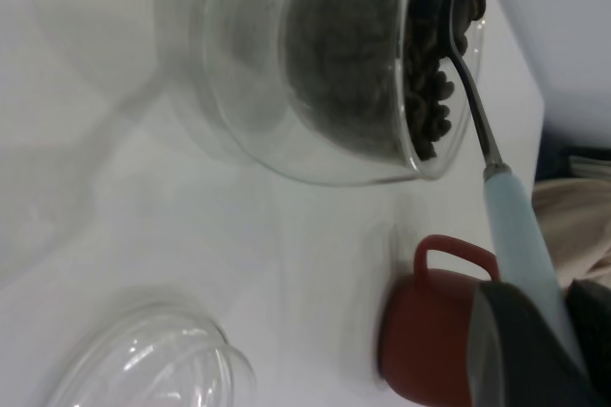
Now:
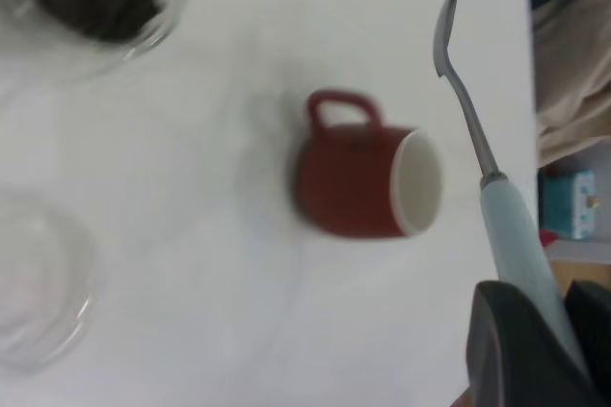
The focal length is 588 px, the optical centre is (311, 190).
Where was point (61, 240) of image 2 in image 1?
[207, 367]
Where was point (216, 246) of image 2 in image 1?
[315, 391]
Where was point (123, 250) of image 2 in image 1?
[250, 386]
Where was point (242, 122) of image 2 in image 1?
[363, 249]
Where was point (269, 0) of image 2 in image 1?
hidden
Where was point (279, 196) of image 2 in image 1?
[369, 338]
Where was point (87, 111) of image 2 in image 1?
[266, 210]
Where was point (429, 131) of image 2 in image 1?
hidden
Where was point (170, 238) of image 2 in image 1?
[286, 377]
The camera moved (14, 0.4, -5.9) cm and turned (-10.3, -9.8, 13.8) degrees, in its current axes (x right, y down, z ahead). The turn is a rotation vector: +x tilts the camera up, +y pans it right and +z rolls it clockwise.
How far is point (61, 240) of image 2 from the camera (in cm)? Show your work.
In image 1: (207, 367)
Lens distortion: small
With the camera's turn undone = (207, 367) rotated by (10.3, 9.8, -13.8) degrees = (340, 263)
Parallax in x = 340 - 61 = 279 px
Pixels from centre = 340 - 311 = 29 px
Depth = (focal length * move right - pixels from centre * move ahead) / parallax = (588 * 14 - 29 * (-5.9)) / 279 = (8232 - (-171.1)) / 279 = 8403.1 / 279 = 30.1 cm
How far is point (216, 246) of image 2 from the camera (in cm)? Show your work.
In image 1: (315, 391)
Lens distortion: small
With the camera's turn undone = (315, 391) rotated by (10.3, 9.8, -13.8) degrees = (448, 264)
Parallax in x = 448 - 216 = 232 px
Pixels from centre = 448 - 311 = 137 px
Depth = (focal length * move right - pixels from centre * move ahead) / parallax = (588 * 14 - 137 * (-5.9)) / 232 = (8232 - (-808.3)) / 232 = 9040.3 / 232 = 39.0 cm
